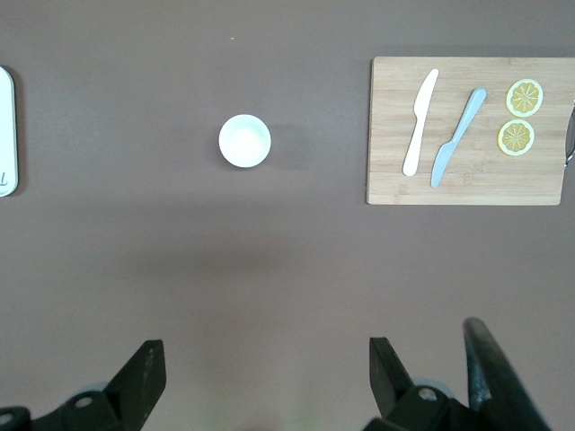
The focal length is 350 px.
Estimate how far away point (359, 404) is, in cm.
66.9
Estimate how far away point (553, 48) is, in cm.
55.8
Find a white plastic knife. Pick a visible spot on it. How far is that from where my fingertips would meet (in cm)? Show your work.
Where the fingertips would meet: at (266, 343), depth ≈ 16.4 cm
White plastic knife: at (424, 96), depth ≈ 55.7 cm
Ahead = object depth - fingertip depth = 55.7 - 16.4 = 39.3 cm
Right of the fingertips ≈ 22.8 cm
Down from the fingertips ≈ -25.4 cm
Straight-line distance = sqrt(ahead^2 + right^2 + down^2) = sqrt(39.3^2 + 22.8^2 + (-25.4)^2) = 52.1 cm
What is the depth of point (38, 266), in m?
0.63
